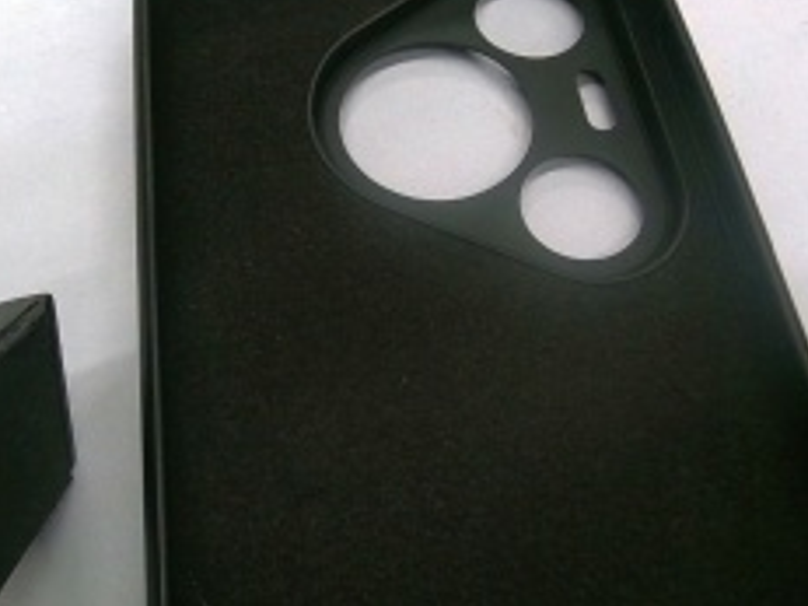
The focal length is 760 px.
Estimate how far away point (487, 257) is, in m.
0.11
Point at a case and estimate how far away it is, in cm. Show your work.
Pixel: (459, 485)
Edges: (144, 323), (791, 310)
Apparent size = √((791 − 144)² + (323 − 310)²) = 647 px
True size ≈ 8.6 cm
Distance from the camera = focal length × true size ÷ apparent size = 760 × 8.6 ÷ 647 = 10.1 cm
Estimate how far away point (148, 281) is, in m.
0.10
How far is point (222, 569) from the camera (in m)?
0.09
